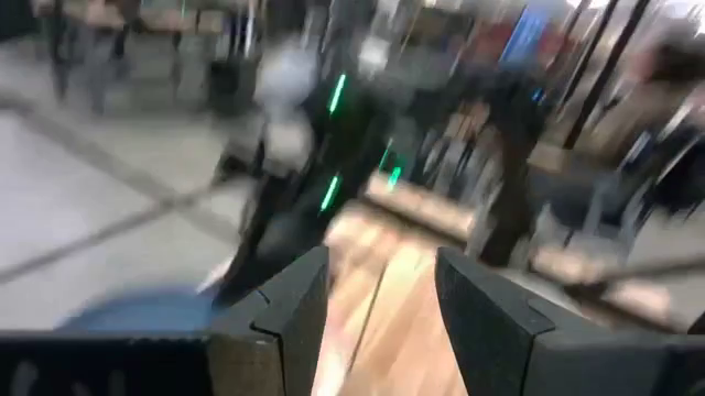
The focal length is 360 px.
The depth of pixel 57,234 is 199.9 cm.
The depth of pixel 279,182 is 28.6 cm.
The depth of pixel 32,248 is 187.5 cm.
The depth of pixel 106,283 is 176.9 cm.
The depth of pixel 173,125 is 364.1 cm.
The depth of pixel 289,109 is 26.0 cm.
